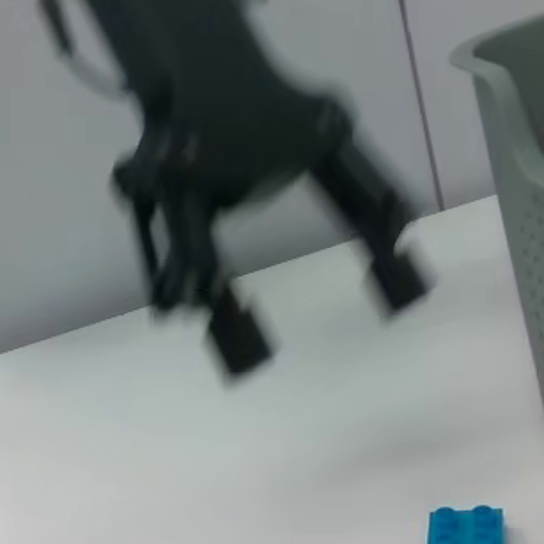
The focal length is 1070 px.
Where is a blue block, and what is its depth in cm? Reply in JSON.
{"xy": [466, 539], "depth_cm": 45.5}
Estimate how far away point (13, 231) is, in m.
0.819
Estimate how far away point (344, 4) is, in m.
0.780
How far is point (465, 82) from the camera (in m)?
0.809
